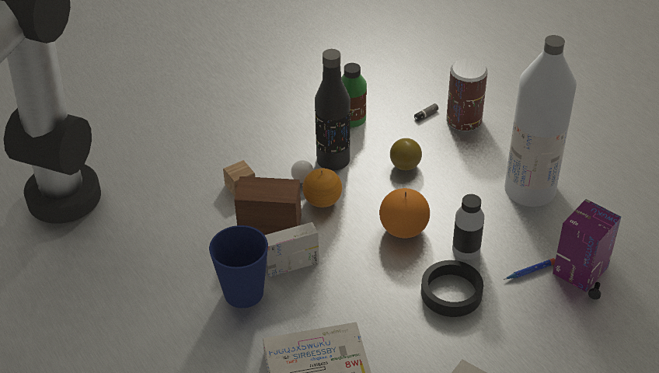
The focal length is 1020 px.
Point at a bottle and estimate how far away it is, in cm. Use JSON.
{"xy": [540, 127], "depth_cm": 161.1}
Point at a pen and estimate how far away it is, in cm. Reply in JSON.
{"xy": [531, 269], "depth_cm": 161.8}
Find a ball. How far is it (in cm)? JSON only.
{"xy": [301, 170], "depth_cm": 175.4}
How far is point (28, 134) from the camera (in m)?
1.625
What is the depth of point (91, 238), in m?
1.695
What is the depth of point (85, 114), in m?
1.927
